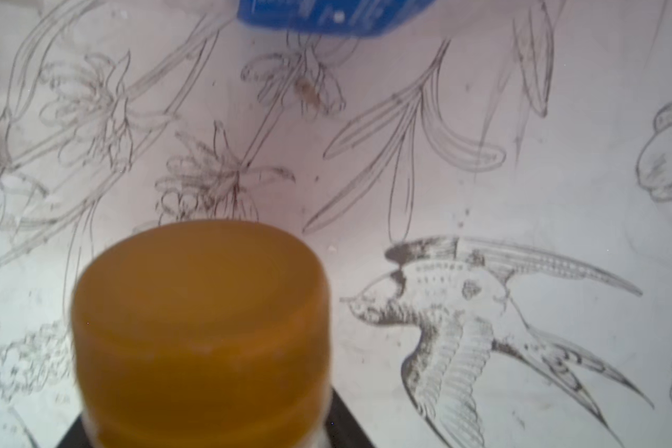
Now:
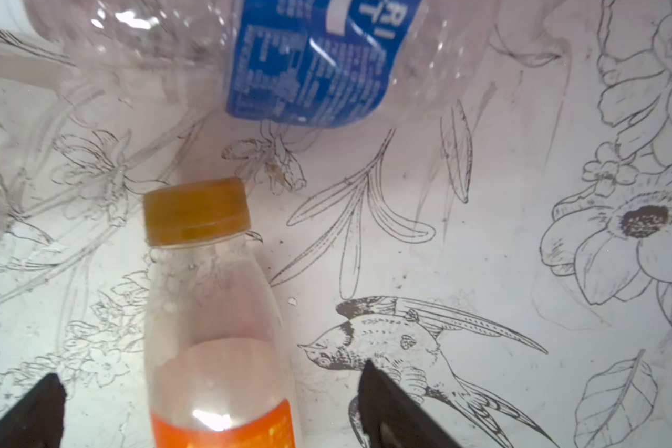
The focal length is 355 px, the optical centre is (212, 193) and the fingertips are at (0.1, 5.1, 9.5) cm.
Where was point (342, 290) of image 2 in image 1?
[392, 232]
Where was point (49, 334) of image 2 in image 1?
[53, 300]
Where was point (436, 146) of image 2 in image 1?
[508, 46]
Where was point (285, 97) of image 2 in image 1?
out of view
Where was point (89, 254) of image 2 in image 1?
[92, 207]
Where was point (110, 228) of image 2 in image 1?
[113, 174]
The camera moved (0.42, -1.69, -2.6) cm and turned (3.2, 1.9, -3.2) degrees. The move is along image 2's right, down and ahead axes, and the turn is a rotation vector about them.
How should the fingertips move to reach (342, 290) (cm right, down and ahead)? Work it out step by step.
Match in image 1: (392, 232)
Lens distortion: small
Without the rotation = (392, 232) rotated by (-3.2, -1.9, 3.2) degrees = (376, 261)
Parallax in x = 376 - 342 = 34 px
Pixels from centre = 376 - 212 = 164 px
Depth = (focal length * move right - pixels from centre * move ahead) / parallax = (355 * 0.42 - 164 * (-2.6)) / 34 = (149.1 - (-426.4)) / 34 = 575.5 / 34 = 16.9 cm
Right of the camera ≈ 6.2 cm
Down from the camera ≈ 4.3 cm
Offset = (right, down, depth) - fingertips = (6.2, 4.3, 16.9) - (0.1, 5.1, 9.5) = (6.1, -0.8, 7.4) cm
Between the fingers? no
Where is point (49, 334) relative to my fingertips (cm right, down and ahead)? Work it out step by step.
Match in image 1: (53, 300)
Lens distortion: small
Without the rotation = (53, 300) rotated by (-3.2, -1.9, 3.2) degrees = (29, 314)
Parallax in x = 29 - 49 = -20 px
Pixels from centre = 29 - 212 = -183 px
Depth = (focal length * move right - pixels from centre * move ahead) / parallax = (355 * 0.42 - (-183) * (-2.6)) / (-20) = (149.1 - 475.8) / (-20) = -326.7 / (-20) = 16.3 cm
Right of the camera ≈ -7.5 cm
Down from the camera ≈ 6.1 cm
Offset = (right, down, depth) - fingertips = (-7.5, 6.1, 16.3) - (0.1, 5.1, 9.5) = (-7.6, 1.0, 6.8) cm
Between the fingers? no
